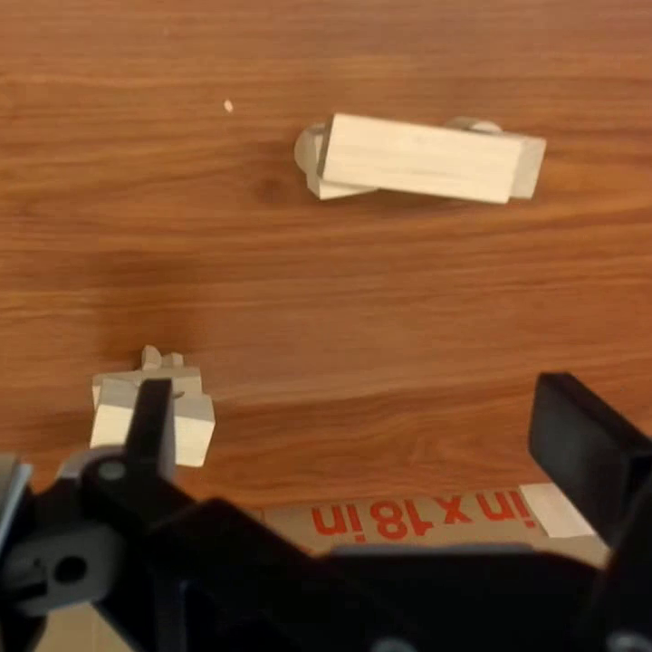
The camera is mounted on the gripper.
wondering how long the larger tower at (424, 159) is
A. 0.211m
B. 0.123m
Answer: B
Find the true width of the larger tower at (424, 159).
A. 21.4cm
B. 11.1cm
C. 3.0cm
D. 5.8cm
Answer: C
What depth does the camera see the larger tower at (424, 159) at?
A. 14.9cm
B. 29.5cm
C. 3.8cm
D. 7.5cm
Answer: B
